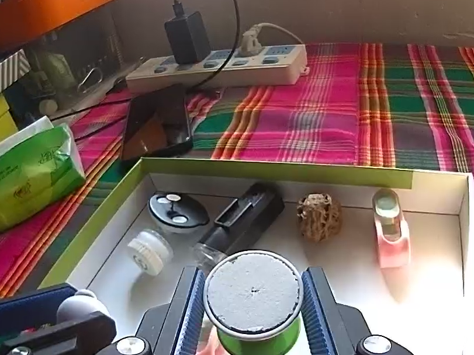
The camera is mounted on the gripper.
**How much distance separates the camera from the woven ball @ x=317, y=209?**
8.1 inches

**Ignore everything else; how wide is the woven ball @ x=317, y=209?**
1.0 inches

